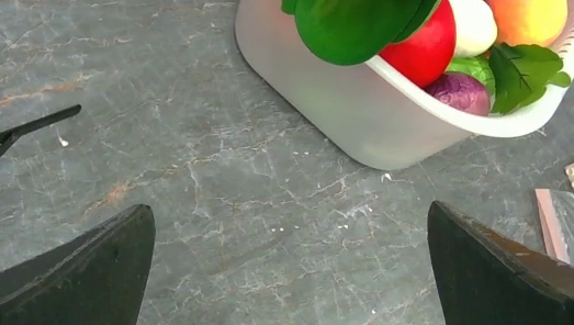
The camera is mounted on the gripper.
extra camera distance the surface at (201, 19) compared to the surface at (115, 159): 80 mm
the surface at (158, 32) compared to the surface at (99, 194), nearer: the surface at (99, 194)
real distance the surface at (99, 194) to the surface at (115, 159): 31 mm
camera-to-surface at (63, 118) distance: 366 mm
